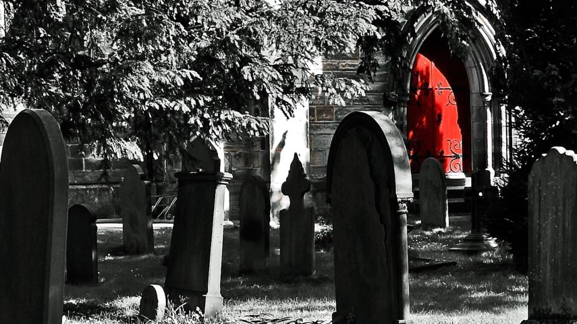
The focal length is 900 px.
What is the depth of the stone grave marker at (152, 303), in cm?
785.9
